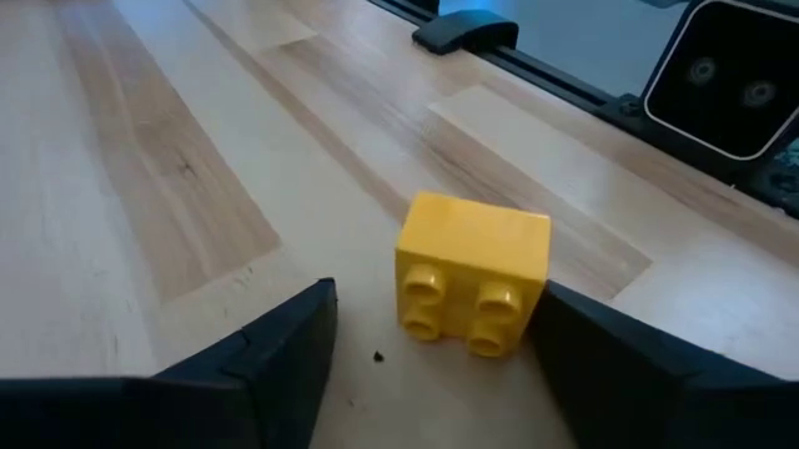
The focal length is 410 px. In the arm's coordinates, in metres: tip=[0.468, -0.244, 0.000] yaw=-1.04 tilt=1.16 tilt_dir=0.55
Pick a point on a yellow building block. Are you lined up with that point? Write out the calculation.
Yellow building block: at (475, 270)
Where the gripper would land, going straight down: (439, 298)
Gap right in the image ≈ 0.006 m
Gap up in the image ≈ -0.013 m (measured in the arm's xy plane; from this camera angle, the point appears above the landing spot)
Image right, in the arm's axes = (cos(yaw), sin(yaw)) = (cos(-1.04), sin(-1.04)) = (0.506, -0.862)
Image up, in the arm's axes = (-sin(yaw), cos(yaw)) = (0.862, 0.506)
Move = gap right · image right + gap up · image up = 0.006 · (0.506, -0.862) + (-0.013) · (0.862, 0.506) = (-0.008, -0.012) m
Goal = tip + move = (0.468, -0.244) + (-0.008, -0.012) = (0.460, -0.256) m
Distance to move = √((-0.008)² + (-0.012)²) = 0.014 m
Lined up (within 0.02 m)? 0.014 < 0.02, so yes
